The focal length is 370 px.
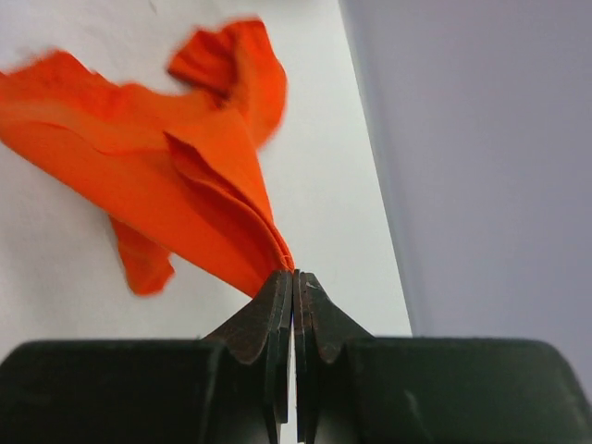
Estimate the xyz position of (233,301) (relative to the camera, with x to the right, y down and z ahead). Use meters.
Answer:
(-0.084, 0.111, 0.503)

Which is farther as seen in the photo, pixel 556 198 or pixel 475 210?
pixel 475 210

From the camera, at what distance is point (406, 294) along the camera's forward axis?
0.766 metres

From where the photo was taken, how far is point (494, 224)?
608mm

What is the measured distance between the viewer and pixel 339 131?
638 mm

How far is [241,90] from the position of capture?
43.2 centimetres

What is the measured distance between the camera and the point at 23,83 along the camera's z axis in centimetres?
33.2

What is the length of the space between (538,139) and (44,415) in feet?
2.061

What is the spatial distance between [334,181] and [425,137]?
188mm

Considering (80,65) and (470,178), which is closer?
(80,65)

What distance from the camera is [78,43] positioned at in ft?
1.274

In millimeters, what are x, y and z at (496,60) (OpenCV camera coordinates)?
(296, -234, 527)

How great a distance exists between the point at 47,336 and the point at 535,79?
67.8 cm

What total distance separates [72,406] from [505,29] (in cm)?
63.8

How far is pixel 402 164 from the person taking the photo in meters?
0.707

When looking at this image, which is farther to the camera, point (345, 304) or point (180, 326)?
point (345, 304)

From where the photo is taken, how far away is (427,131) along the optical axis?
646 millimetres
